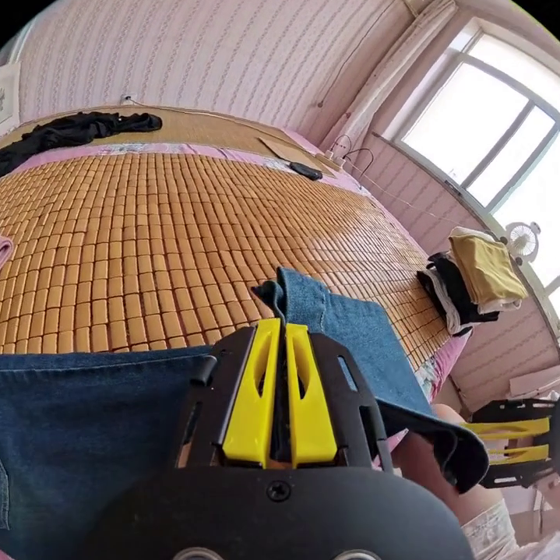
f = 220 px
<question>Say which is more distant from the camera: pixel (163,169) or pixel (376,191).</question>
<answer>pixel (376,191)</answer>
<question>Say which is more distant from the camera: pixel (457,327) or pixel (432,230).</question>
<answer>pixel (432,230)</answer>
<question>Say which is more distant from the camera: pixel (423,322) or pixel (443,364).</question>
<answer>pixel (423,322)</answer>
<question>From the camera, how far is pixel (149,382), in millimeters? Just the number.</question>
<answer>194</answer>
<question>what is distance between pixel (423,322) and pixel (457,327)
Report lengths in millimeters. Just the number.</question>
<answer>178</answer>
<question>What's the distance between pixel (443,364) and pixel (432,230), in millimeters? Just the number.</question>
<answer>1334</answer>
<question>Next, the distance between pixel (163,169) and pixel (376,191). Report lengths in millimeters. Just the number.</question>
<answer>1737</answer>
